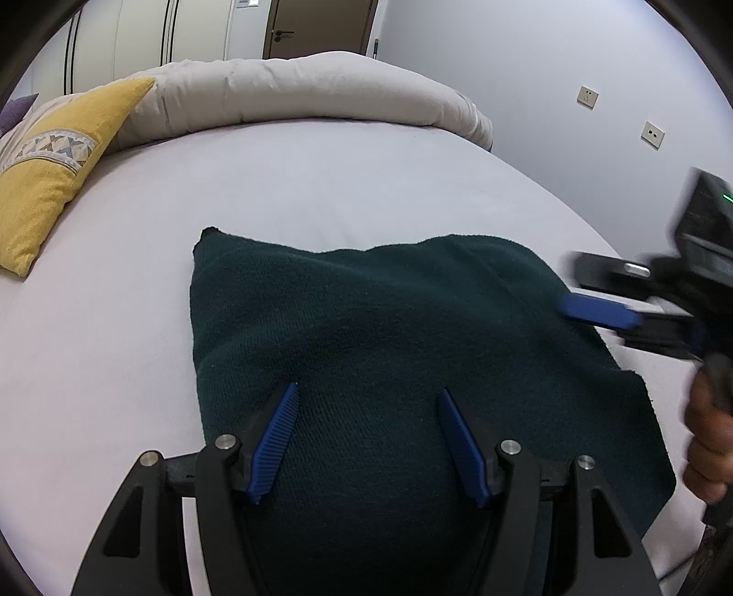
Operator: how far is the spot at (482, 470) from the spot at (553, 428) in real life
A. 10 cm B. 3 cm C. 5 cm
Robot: A
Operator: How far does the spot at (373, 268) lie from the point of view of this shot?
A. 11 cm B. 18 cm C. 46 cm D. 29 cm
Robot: B
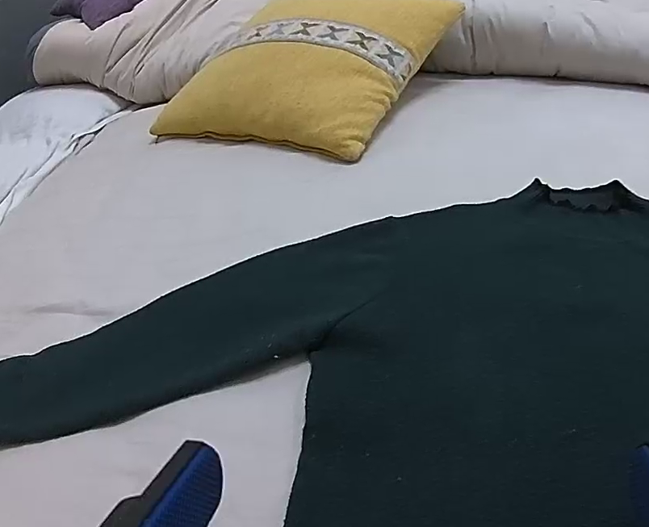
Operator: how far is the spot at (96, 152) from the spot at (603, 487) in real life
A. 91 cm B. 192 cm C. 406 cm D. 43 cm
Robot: A
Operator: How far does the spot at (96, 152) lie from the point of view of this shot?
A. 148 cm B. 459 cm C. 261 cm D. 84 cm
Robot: D
